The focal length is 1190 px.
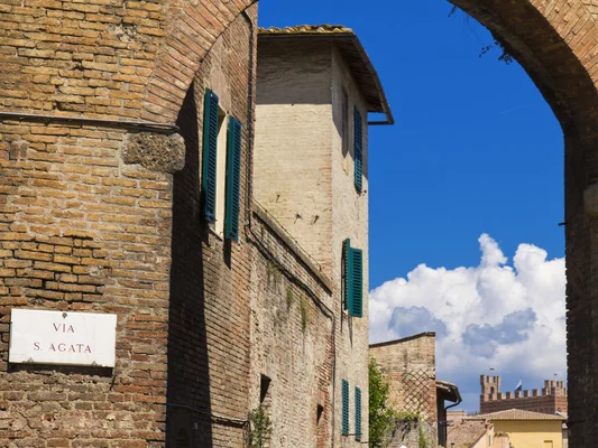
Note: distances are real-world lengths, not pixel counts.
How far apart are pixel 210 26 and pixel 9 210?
74.7 inches

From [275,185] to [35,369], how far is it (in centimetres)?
1240

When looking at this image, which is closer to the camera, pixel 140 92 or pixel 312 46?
pixel 140 92

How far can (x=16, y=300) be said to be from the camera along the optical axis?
7.58 m

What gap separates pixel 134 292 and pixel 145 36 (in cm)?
175

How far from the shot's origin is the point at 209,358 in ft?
39.4

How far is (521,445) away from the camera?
58.6m

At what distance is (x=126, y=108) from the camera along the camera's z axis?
7.94 m

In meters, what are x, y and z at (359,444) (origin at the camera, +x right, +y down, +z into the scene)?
(1.08, 3.94, 21.31)

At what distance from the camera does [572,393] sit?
986cm

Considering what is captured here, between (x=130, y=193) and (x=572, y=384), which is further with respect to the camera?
(x=572, y=384)

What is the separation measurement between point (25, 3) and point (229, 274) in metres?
5.27

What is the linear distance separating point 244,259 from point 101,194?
5.69 m

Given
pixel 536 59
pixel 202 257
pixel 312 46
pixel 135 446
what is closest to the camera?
pixel 135 446

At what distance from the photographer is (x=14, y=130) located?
7853mm

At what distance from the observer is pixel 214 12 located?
27.4 ft

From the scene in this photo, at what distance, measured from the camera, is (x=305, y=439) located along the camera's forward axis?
1659 cm

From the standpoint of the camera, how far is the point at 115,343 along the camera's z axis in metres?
7.64

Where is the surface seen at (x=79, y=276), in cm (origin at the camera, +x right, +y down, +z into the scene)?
(-142, 34, 771)

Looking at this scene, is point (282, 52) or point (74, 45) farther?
point (282, 52)

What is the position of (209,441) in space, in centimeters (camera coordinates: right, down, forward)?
(-90, 218, 1194)

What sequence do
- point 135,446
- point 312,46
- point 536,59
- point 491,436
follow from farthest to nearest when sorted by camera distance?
1. point 491,436
2. point 312,46
3. point 536,59
4. point 135,446

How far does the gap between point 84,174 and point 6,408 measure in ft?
5.20
